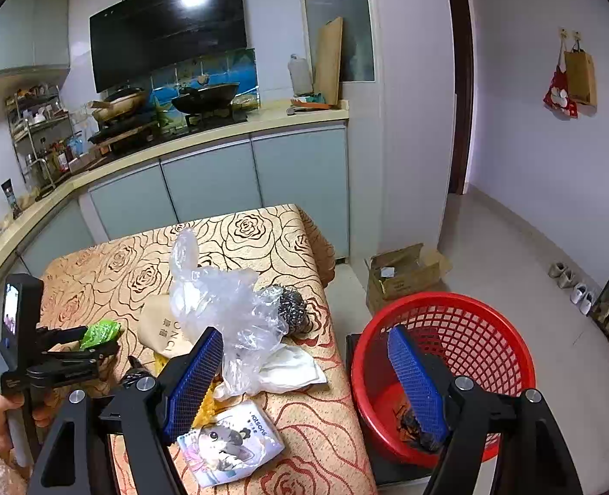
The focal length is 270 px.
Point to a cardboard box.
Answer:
(407, 272)

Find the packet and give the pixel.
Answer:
[100,331]

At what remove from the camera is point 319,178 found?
1.086 m

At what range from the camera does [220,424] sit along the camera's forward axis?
0.162 meters

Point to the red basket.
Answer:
(458, 320)

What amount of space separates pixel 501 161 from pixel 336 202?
60.00 inches

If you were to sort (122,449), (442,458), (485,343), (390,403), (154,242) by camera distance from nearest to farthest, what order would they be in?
(442,458), (122,449), (485,343), (390,403), (154,242)

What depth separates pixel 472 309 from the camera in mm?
274

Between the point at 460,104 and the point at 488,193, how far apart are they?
2.533ft

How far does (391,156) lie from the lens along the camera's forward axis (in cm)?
81.0

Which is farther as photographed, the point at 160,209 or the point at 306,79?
the point at 306,79

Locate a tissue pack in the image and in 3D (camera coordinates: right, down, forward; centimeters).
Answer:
(230,447), at (-5.4, 14.4, 14.7)

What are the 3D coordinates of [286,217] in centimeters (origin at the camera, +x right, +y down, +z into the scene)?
(-3.2, -5.4, 46.8)

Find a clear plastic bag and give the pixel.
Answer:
(226, 298)

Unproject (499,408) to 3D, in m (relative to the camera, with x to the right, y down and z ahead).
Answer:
(0.064, 0.052, 0.057)

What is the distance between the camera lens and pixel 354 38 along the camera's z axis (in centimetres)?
72.4

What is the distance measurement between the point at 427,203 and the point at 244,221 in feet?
2.522

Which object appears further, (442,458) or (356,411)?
(356,411)

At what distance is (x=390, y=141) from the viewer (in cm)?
77.8

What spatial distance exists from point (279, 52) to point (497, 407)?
161.6cm

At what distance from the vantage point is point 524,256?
128.9 cm

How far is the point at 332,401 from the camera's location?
7.81 inches
